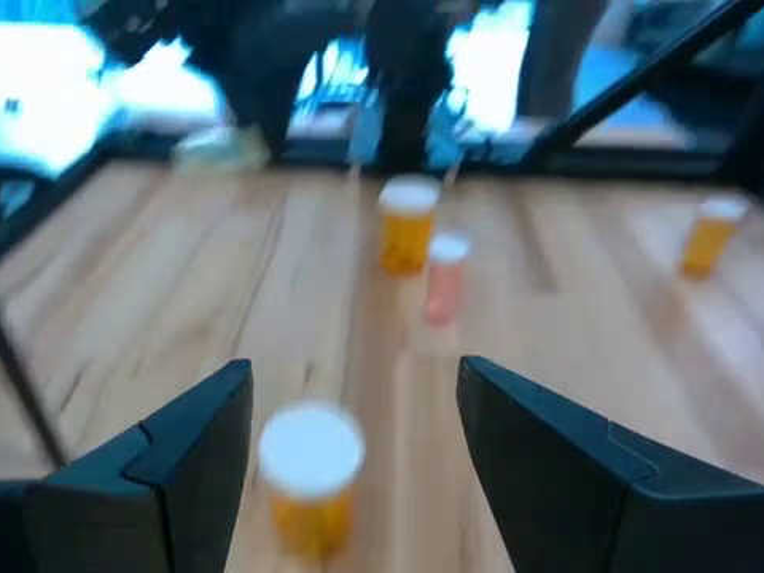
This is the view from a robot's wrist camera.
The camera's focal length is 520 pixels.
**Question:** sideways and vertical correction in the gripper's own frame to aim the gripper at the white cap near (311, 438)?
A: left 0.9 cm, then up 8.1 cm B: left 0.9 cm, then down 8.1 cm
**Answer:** B

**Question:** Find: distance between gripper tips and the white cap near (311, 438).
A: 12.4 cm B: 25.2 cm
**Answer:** A

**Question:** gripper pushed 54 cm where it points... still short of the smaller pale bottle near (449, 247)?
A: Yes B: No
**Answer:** B

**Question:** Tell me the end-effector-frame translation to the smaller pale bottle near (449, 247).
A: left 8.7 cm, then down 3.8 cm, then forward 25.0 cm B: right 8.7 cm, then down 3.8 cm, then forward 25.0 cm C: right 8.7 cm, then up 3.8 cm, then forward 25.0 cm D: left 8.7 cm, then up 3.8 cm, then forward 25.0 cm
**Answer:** B

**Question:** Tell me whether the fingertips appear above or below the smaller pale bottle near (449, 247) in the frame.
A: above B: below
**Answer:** B

